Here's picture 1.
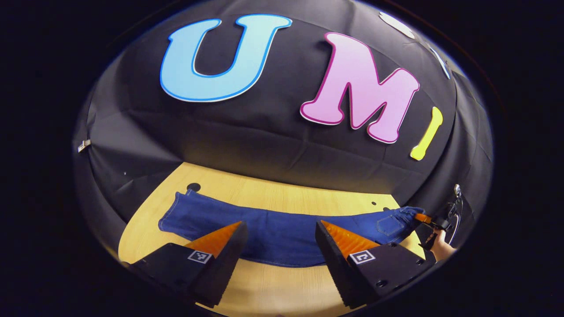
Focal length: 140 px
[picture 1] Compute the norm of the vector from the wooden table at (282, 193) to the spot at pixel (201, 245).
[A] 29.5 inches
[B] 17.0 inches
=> B
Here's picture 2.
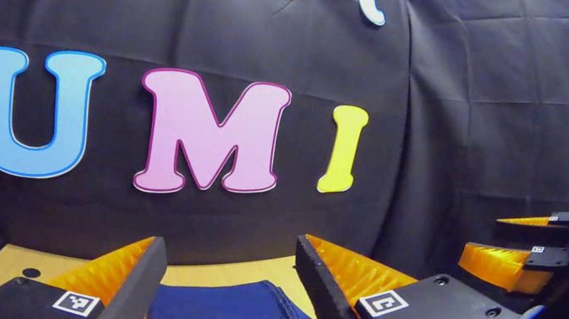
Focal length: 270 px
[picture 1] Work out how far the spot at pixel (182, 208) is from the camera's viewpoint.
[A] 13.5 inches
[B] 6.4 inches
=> A
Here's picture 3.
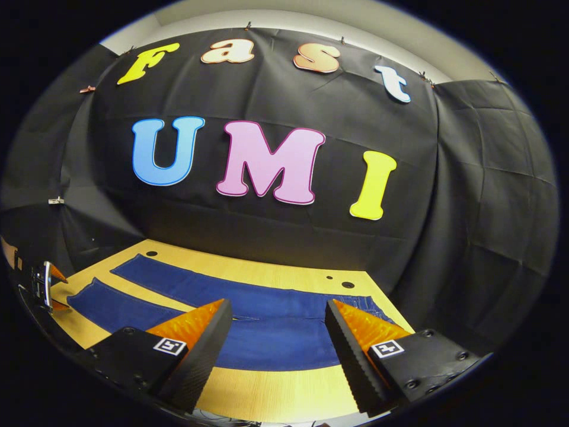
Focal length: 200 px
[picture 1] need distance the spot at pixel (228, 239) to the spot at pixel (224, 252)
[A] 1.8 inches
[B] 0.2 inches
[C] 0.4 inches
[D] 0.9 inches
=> D
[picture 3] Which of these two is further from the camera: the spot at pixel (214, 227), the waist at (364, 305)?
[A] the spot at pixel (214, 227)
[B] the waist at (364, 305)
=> A
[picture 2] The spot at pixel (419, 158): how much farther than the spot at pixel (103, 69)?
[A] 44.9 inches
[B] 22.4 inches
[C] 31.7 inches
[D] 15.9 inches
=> D
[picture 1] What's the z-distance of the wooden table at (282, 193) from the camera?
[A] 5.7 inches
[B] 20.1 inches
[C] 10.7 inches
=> B
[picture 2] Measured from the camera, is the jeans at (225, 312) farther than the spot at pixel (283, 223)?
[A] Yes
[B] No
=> B
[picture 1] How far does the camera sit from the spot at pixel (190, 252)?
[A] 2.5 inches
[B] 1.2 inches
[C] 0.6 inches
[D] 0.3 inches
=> A
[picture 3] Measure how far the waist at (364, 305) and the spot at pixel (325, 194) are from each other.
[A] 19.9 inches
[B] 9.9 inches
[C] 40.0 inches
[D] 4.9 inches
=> A
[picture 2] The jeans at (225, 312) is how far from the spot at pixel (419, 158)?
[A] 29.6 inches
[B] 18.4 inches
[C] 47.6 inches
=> A
